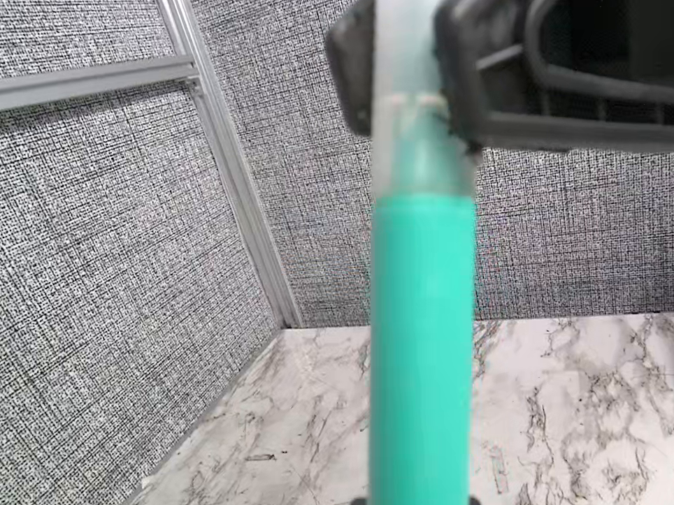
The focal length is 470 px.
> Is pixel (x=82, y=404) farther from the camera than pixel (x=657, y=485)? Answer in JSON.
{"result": true}
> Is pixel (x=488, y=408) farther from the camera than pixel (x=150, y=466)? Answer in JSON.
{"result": false}
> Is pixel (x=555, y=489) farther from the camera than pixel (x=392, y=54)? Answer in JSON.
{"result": true}
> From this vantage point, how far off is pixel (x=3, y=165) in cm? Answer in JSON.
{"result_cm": 62.0}
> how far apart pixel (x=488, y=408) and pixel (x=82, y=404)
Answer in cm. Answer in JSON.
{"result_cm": 52.1}
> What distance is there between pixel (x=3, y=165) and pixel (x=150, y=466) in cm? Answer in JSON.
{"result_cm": 38.7}
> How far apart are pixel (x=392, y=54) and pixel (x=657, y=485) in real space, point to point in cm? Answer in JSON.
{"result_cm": 49.9}
